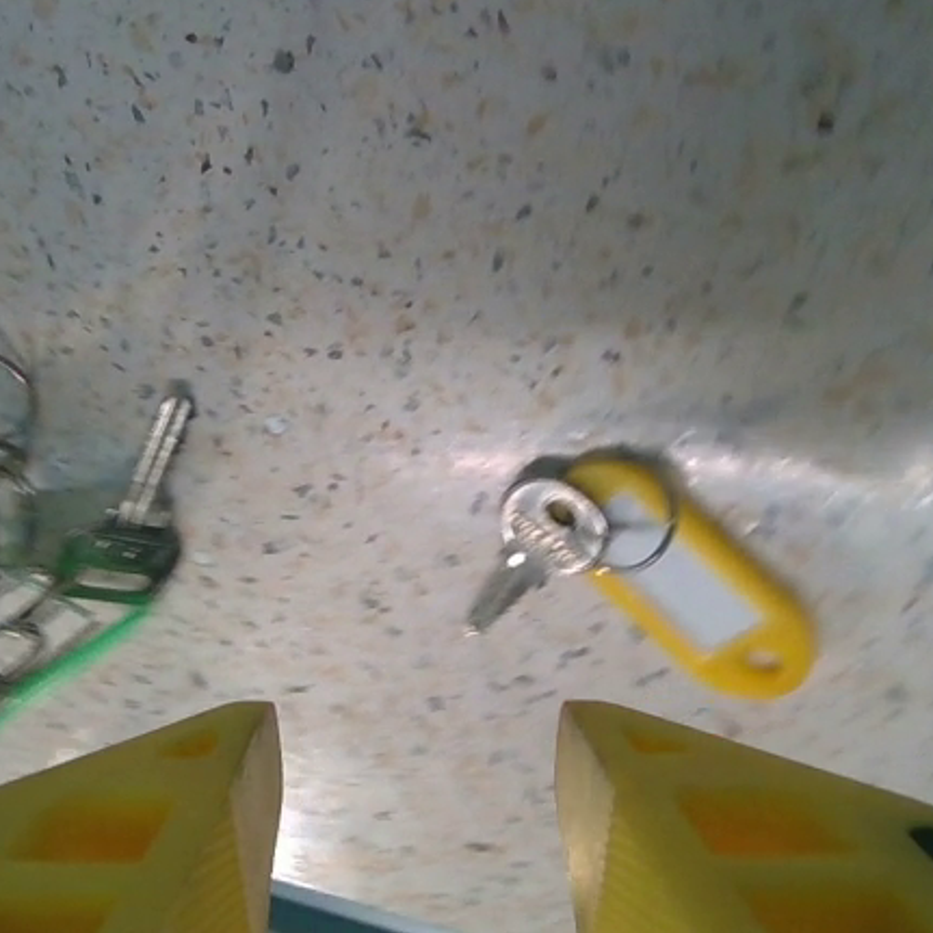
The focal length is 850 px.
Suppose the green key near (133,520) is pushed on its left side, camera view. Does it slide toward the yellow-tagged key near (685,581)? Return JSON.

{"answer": "yes"}

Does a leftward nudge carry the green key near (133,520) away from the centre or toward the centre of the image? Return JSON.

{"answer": "away from the centre"}

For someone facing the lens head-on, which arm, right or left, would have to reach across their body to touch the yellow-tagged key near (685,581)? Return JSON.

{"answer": "right"}

